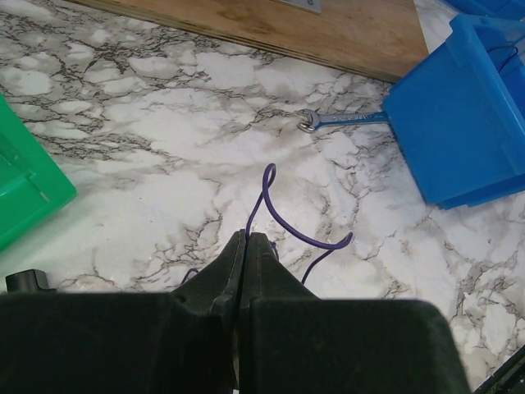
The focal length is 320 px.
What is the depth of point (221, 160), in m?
0.270
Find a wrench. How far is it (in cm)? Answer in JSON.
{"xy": [316, 121], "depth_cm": 31.9}
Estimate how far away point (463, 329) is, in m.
0.310
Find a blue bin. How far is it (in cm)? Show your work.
Pixel: (454, 110)
Edge pixels: (454, 18), (454, 206)
Span in the image = 206 - 18 = 188 px
Actual span ~ 17.4 cm
Depth = focal length * actual span / span in the image = 320 * 17.4 / 188 = 29.6 cm
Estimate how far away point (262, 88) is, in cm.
31.3
